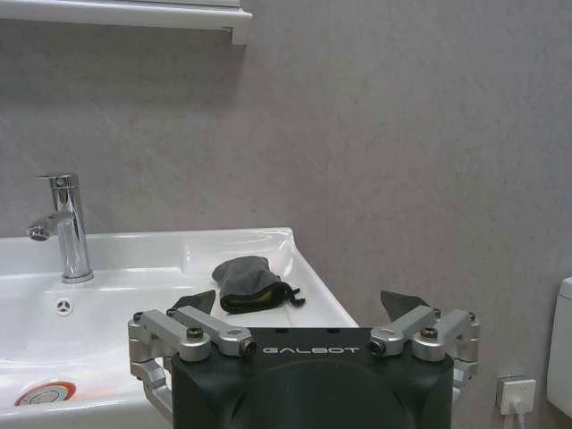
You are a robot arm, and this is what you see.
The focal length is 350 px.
Question: From the camera, how far is the towel located at (248, 282)?
Answer: Along the camera's viewing axis, the towel located at (248, 282) is 50.0cm out.

Question: What's the distance to point (184, 236) from the camera position?
Answer: Point (184, 236) sits 69.4cm from the camera.

Question: Please tell me the depth of point (54, 59) as seen from the camera.
Answer: Along the camera's viewing axis, point (54, 59) is 62.8cm out.

Question: How far do you reckon point (262, 246) is from the towel located at (248, 282)?
Answer: Going straight from point (262, 246) to the towel located at (248, 282) covers 20.5cm.

Question: For point (96, 57) and point (519, 105), which is farther from the camera?
Answer: Checking point (96, 57) against point (519, 105), the farther from the camera turns out to be point (519, 105).

